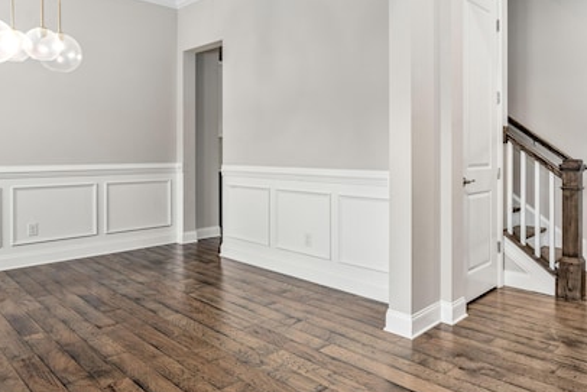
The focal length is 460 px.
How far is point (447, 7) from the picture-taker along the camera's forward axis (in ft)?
8.92

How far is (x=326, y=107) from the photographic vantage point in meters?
3.76

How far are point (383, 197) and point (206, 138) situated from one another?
321 cm

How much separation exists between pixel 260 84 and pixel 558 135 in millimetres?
2928

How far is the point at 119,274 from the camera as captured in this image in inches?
172

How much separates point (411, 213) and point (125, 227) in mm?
3728

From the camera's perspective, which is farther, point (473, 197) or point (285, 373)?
point (473, 197)

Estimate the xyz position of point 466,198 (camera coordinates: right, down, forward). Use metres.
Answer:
(1.20, 0.02, 3.08)

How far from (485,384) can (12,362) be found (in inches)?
94.4

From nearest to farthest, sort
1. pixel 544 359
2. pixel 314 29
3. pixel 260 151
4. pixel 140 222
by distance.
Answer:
pixel 544 359, pixel 314 29, pixel 260 151, pixel 140 222

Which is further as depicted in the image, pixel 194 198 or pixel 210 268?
pixel 194 198

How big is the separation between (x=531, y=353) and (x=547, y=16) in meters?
3.36

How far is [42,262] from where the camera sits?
15.8ft

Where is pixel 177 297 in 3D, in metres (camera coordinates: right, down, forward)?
(-0.86, 0.76, 3.64)

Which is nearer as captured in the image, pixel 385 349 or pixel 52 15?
pixel 385 349

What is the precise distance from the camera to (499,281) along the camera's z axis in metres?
3.59

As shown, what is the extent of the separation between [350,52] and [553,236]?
7.08 feet

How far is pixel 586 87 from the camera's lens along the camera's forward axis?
396 cm

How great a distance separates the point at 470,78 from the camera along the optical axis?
3.11 m

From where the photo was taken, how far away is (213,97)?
5.98 meters

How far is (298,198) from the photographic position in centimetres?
412

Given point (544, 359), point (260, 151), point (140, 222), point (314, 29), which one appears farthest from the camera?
point (140, 222)

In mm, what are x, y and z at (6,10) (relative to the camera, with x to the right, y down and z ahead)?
(-2645, -1732, 4454)
